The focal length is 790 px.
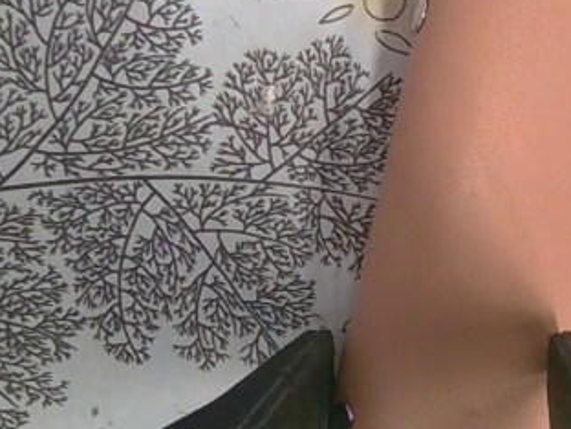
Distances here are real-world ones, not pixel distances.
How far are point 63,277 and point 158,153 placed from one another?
0.026m

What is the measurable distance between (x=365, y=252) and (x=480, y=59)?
0.040 meters

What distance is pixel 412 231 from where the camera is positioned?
13.5 centimetres

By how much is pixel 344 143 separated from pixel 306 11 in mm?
24

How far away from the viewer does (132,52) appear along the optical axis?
0.139m

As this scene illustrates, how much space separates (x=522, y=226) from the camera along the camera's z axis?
135 mm

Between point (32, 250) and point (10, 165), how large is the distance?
14 millimetres

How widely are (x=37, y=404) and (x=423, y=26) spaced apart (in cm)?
9.3

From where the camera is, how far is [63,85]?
139 mm

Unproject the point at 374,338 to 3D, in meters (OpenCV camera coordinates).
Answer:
(0.016, 0.022, 0.140)

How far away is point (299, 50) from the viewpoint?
0.144m

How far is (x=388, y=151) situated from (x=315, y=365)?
3.9 cm

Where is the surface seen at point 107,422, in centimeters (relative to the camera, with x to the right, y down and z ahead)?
(-3.1, 3.7, 14.9)

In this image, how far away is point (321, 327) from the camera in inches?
6.01

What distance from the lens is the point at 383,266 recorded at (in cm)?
13.8

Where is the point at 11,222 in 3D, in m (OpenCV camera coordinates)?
(-0.044, 0.002, 0.141)

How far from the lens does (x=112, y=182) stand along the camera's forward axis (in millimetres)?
142

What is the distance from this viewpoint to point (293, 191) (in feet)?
0.484
